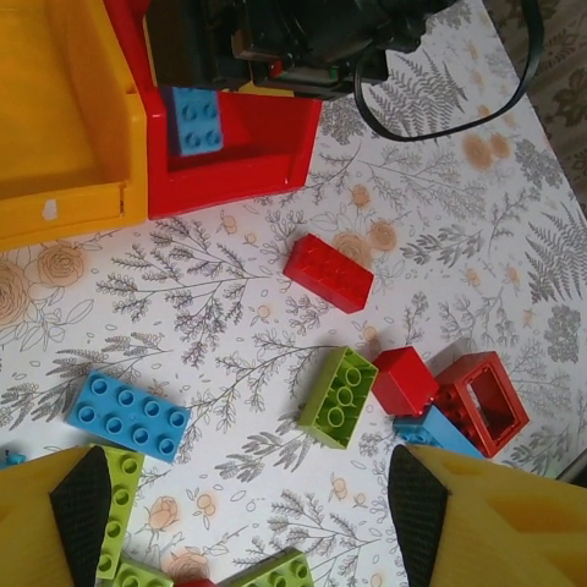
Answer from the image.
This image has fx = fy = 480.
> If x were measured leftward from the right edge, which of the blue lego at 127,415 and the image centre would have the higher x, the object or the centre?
the object
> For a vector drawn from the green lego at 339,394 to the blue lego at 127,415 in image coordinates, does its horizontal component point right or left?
left
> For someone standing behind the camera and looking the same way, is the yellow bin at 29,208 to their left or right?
left
